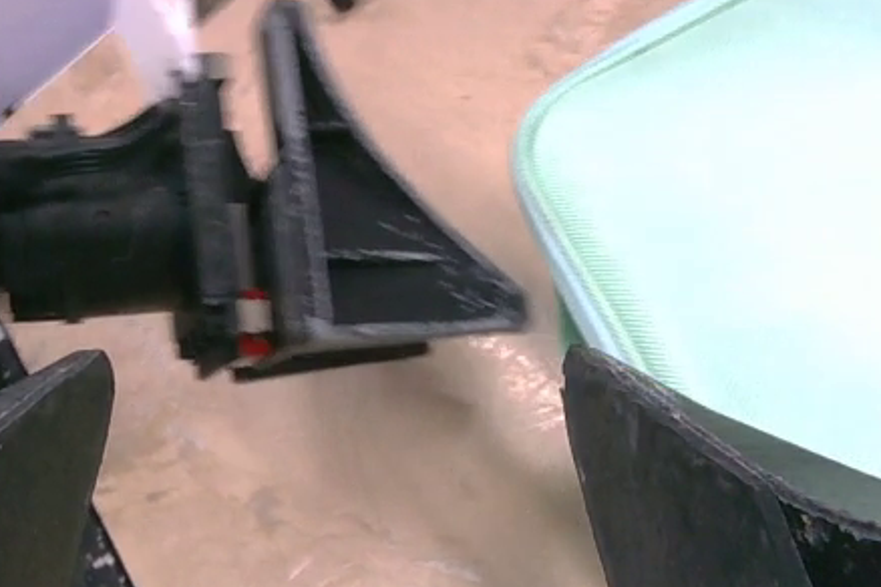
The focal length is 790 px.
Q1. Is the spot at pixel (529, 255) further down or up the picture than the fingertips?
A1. Up.

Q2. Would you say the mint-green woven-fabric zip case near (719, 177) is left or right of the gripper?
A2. Right.

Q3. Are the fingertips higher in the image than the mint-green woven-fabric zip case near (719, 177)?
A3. No.

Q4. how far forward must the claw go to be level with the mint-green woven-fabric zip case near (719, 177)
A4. About 3.9 inches.

